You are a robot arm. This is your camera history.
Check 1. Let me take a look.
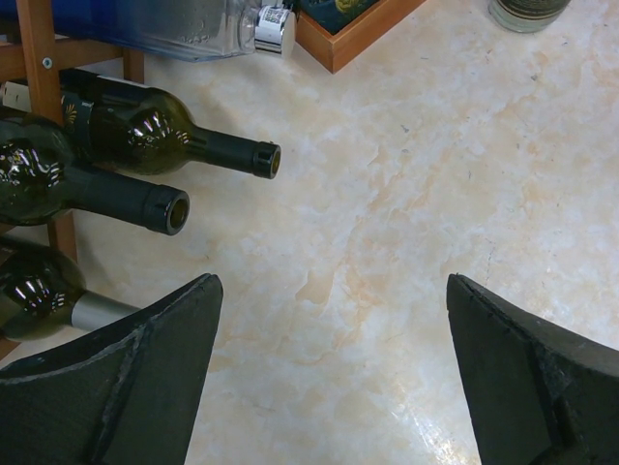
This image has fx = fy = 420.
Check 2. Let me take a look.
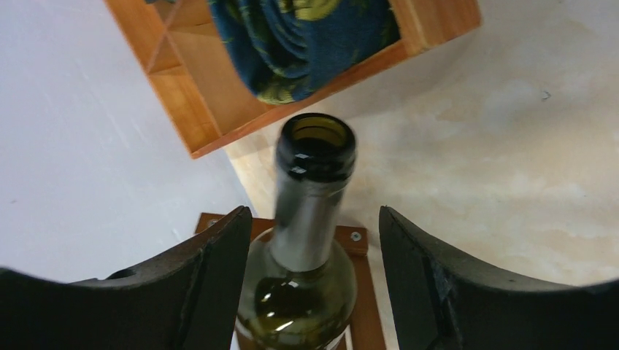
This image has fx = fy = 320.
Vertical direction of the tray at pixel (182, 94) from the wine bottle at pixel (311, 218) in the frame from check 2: up
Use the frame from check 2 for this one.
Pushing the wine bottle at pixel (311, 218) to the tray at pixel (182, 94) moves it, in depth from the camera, farther
